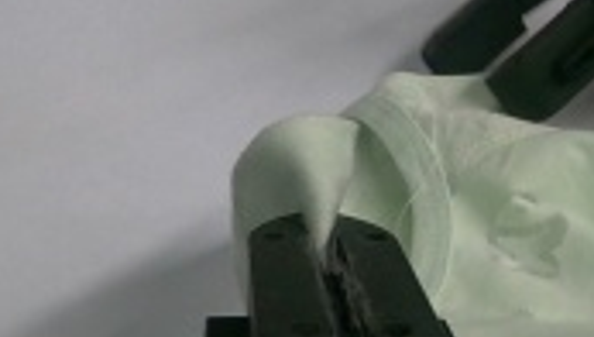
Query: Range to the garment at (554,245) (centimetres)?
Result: 18.6 centimeters
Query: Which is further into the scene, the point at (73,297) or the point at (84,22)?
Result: the point at (84,22)
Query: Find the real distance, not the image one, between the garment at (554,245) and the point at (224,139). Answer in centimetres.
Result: 11.1 centimeters
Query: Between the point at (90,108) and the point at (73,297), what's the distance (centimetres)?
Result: 7.5 centimeters
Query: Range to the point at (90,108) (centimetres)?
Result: 23.9 centimeters
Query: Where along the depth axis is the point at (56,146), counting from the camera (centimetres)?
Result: 22.3 centimeters
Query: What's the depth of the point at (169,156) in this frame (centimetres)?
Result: 23.5 centimeters
